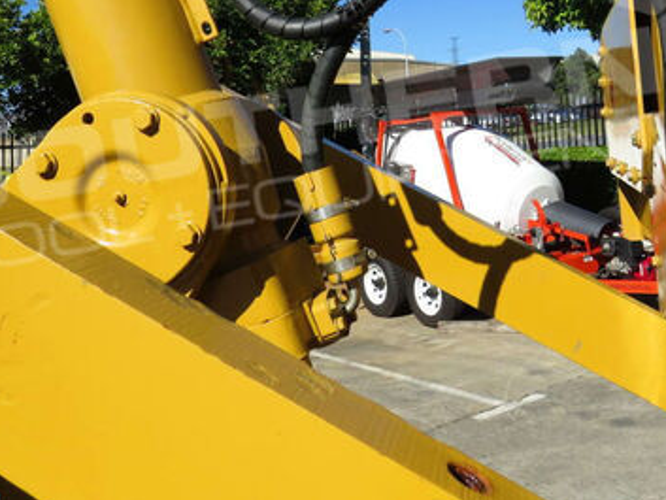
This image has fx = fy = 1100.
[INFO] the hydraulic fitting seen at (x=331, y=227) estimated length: 16cm
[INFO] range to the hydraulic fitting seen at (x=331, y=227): 145cm
